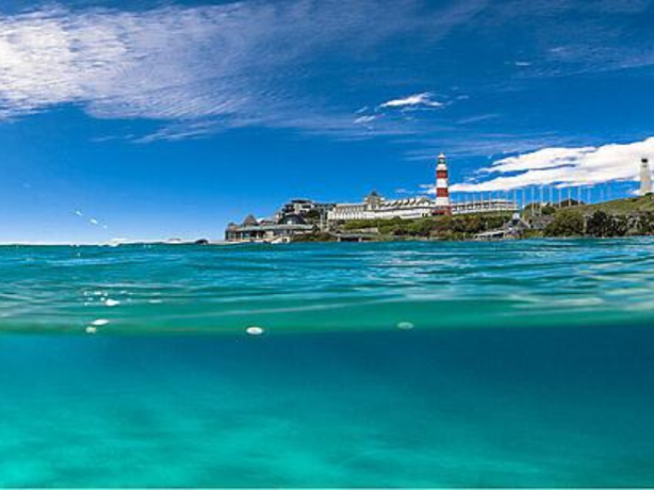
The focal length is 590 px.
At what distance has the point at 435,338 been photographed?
55.6 feet

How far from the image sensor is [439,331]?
15985 millimetres

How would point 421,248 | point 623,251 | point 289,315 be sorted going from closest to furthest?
point 289,315 < point 623,251 < point 421,248

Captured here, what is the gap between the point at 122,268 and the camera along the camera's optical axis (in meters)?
19.1

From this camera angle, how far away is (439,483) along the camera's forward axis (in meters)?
7.64

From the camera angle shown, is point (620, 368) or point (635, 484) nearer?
point (635, 484)

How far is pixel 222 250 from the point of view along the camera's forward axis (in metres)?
29.6

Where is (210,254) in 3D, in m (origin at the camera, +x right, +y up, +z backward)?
(-4.69, -0.39, -23.76)

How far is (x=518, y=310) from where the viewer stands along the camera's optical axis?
46.3 feet

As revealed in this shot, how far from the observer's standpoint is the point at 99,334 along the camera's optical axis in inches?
602

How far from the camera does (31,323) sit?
1428 cm

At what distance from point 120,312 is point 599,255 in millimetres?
16126

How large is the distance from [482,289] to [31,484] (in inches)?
403

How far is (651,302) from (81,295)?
549 inches

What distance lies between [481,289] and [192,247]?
79.9ft

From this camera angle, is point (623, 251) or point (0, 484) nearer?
point (0, 484)

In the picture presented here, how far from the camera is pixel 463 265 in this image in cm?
1805

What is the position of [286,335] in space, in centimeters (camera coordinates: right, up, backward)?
(-108, -240, -1562)

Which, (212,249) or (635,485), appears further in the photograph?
(212,249)

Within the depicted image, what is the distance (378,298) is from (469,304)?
7.07 feet

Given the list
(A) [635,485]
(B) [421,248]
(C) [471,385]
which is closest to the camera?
(A) [635,485]

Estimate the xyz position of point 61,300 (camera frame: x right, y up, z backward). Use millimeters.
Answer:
(-6471, -1367, -14484)

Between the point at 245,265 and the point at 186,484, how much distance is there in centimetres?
1170
